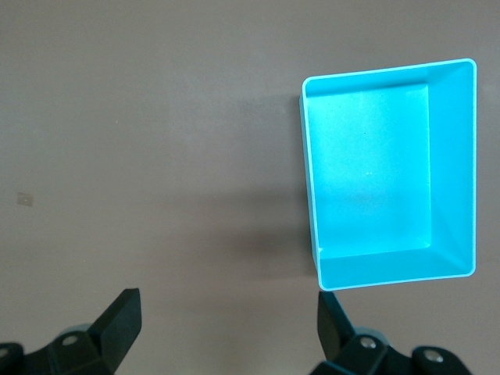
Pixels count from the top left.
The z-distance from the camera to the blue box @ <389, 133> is 525 mm.
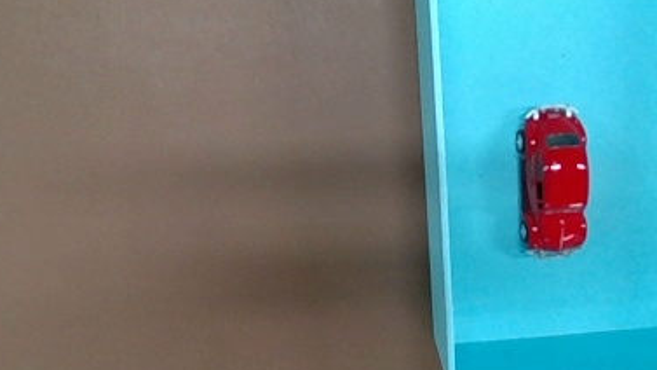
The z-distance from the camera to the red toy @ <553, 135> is 485 mm.
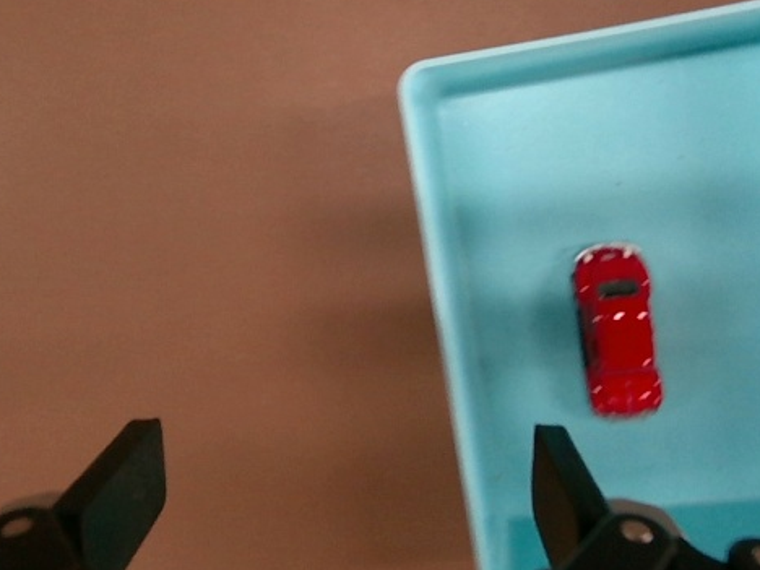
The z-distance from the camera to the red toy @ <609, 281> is 374 mm.
